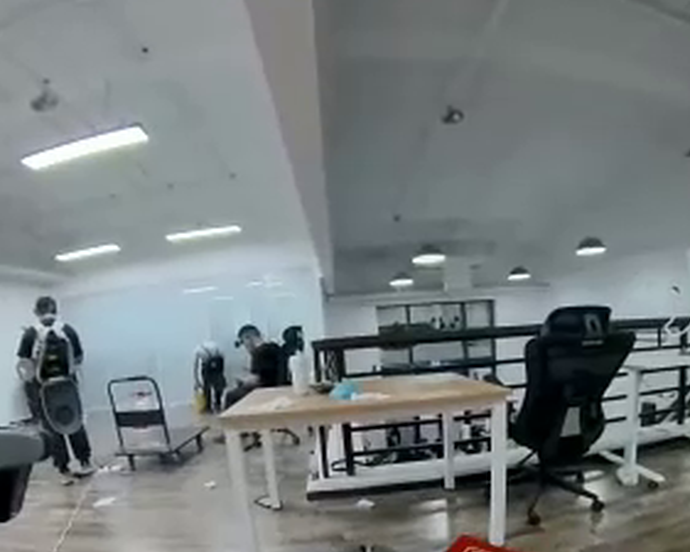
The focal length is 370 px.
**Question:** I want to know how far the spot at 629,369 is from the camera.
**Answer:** Around 6.0 ft

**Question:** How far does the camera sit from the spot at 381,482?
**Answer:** Around 6.8 ft

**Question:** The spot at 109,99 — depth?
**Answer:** Around 11.2 ft

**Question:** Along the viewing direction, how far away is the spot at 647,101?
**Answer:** Around 11.2 ft

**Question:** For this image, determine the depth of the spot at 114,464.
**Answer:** Around 9.5 ft

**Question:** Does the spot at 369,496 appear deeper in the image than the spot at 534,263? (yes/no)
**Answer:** No

